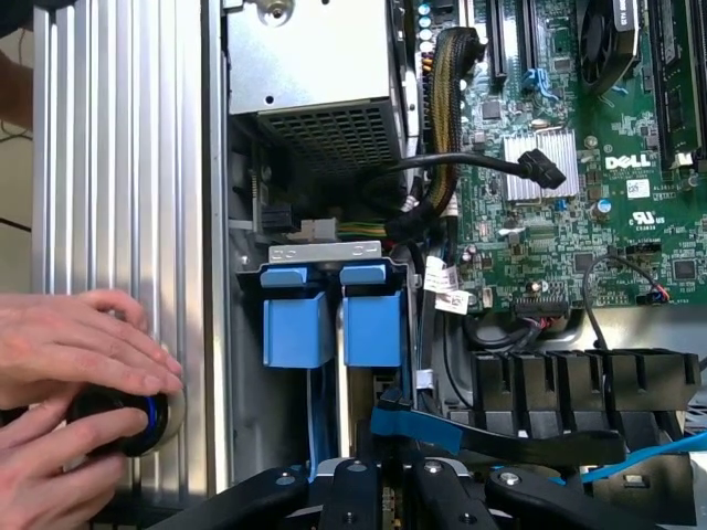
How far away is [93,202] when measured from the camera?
1.221 feet

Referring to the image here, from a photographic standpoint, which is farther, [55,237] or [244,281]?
[55,237]

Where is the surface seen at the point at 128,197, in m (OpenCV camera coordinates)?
(-0.190, -0.062, 0.367)

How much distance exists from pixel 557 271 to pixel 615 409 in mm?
103

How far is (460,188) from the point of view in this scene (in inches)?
11.66

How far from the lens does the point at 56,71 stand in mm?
387

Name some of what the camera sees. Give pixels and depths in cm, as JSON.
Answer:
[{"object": "ribbed panel", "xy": [123, 167], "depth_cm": 37.0}]

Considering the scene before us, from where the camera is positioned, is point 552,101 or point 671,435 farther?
point 552,101

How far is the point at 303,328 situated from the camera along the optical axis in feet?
0.548

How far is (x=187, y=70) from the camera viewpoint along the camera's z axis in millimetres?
365

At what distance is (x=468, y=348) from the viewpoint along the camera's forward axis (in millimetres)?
293

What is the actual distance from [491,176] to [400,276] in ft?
0.537

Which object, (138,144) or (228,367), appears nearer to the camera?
(228,367)

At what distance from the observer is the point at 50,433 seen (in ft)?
0.864

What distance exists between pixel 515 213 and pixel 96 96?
0.365m

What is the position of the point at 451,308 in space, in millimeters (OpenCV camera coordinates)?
(53, 21, 236)

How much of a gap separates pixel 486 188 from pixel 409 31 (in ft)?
0.395

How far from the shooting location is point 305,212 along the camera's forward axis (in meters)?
0.236
